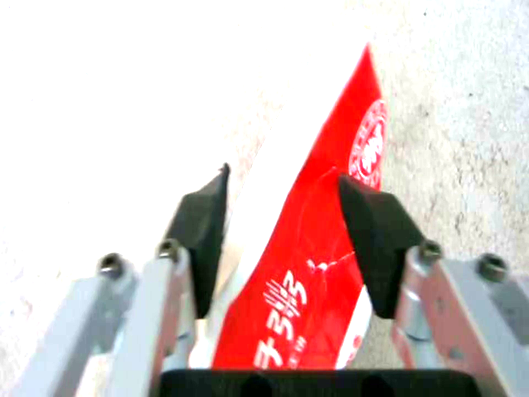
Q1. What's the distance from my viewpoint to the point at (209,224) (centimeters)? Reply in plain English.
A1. 9.4 centimetres, roughly.

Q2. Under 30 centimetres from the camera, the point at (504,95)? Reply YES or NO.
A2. YES

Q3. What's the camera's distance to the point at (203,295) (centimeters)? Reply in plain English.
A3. 9.3 centimetres.

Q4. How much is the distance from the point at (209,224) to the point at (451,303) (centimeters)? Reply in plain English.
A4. About 7.3 centimetres apart.

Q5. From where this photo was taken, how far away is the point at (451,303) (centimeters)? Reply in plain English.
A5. Estimated at 6.9 centimetres.

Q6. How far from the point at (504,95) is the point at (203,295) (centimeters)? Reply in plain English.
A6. Around 22.6 centimetres, point to point.

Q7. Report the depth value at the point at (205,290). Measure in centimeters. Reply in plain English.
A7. The camera is 9.3 centimetres from the point at (205,290).

